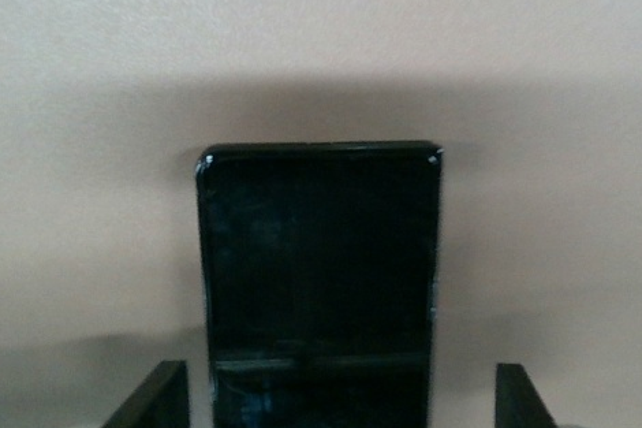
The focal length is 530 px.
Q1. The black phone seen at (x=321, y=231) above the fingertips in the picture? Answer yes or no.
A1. yes

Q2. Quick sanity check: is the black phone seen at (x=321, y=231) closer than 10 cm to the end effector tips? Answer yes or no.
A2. yes

